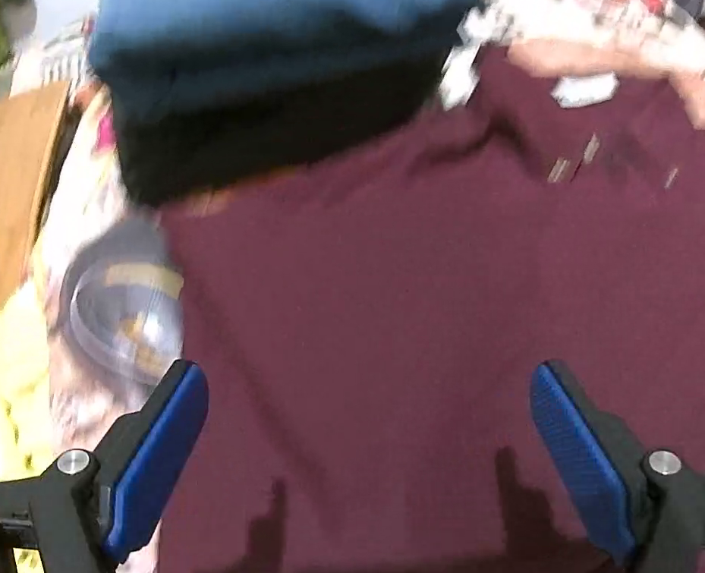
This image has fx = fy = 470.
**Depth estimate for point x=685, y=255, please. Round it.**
21 cm

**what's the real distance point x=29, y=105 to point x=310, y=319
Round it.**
66 cm

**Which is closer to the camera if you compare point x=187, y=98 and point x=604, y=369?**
point x=604, y=369

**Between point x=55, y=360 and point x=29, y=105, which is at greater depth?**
point x=29, y=105

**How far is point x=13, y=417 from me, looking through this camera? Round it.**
25 cm

